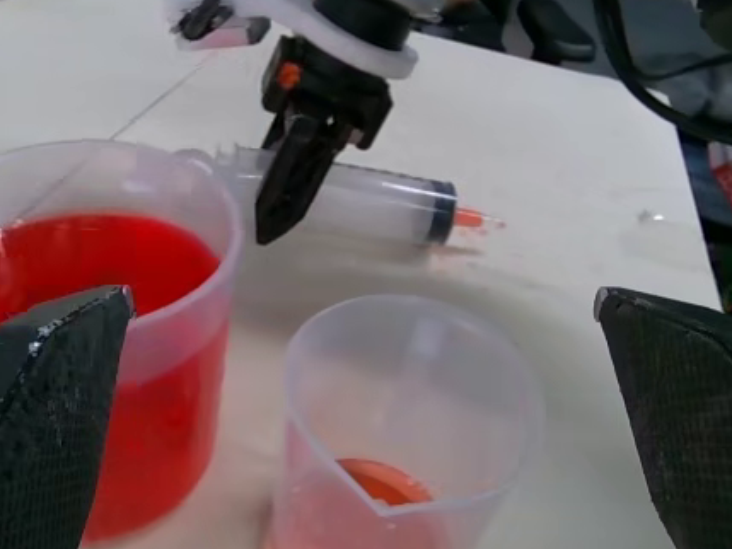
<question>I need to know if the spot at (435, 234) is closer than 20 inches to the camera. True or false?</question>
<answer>True</answer>
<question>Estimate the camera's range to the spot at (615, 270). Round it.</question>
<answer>Roughly 16 inches.</answer>
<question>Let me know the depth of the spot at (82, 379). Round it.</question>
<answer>3 inches.</answer>
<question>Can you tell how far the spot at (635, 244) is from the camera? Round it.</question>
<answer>Somewhere near 17 inches.</answer>
